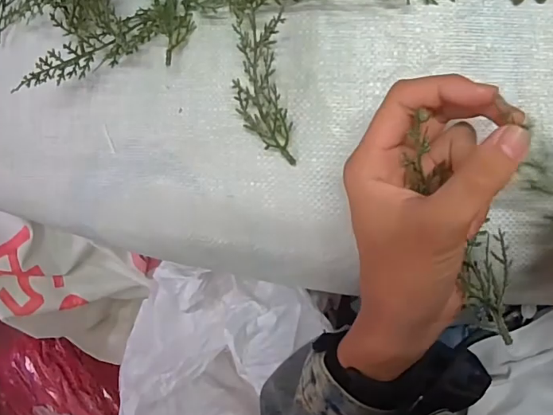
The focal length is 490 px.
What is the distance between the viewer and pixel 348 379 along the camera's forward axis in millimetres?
281

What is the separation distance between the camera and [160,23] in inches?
12.37

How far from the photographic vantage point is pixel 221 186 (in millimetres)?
340

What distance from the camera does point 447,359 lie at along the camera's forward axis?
27.6 cm

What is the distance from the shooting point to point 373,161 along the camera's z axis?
0.238 meters

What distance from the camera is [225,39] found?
32.9cm

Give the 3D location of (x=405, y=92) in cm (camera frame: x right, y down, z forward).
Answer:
(6.1, -5.5, 22.4)

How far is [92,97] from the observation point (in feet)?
1.206

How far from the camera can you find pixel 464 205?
19.7 cm

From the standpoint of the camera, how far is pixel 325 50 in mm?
301
